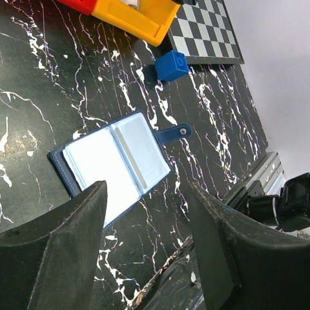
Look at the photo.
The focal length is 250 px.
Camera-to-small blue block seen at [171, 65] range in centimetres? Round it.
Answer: 38 cm.
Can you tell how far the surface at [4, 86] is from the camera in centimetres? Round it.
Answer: 23 cm.
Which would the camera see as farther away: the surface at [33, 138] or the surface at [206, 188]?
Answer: The surface at [206, 188].
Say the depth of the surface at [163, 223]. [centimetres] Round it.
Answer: 35 cm.
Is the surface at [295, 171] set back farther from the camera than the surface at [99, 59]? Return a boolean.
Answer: True
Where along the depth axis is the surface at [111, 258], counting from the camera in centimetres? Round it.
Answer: 28 cm.
